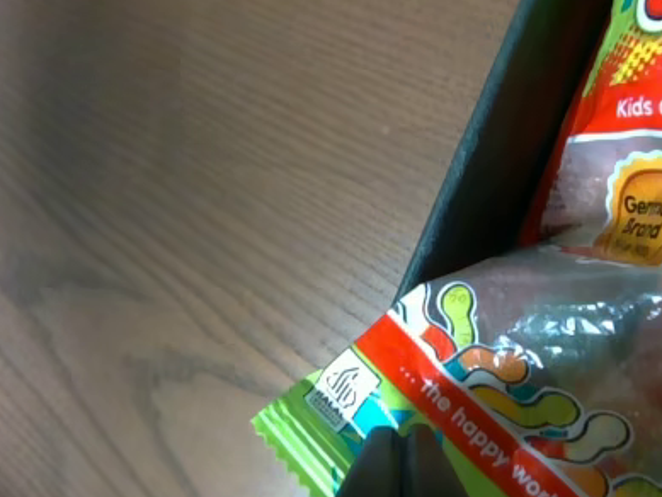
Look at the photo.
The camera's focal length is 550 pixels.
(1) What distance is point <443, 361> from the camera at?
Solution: 10.4 cm.
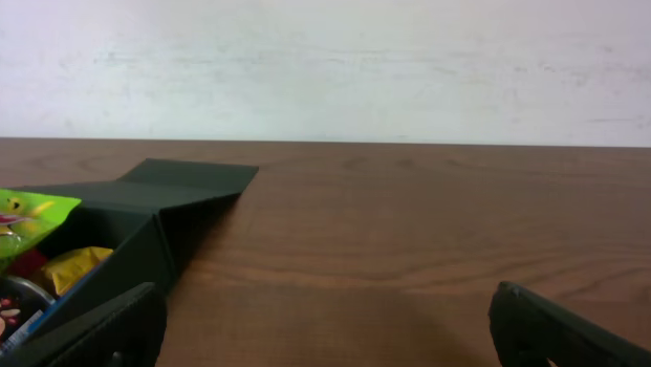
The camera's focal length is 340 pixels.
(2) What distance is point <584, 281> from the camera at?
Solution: 32.1 cm.
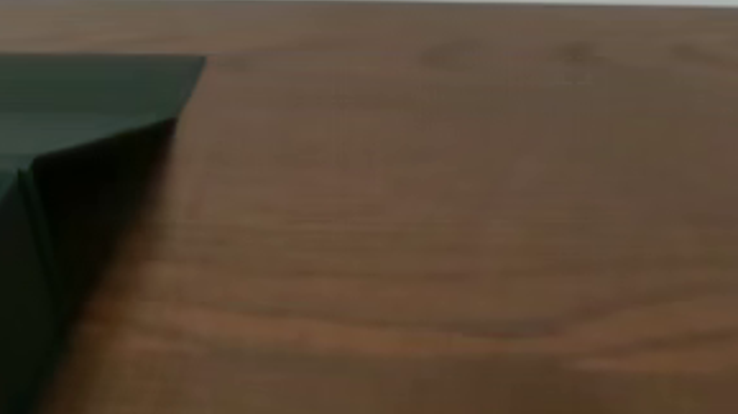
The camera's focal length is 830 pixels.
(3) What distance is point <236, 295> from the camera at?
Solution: 35.8 cm.
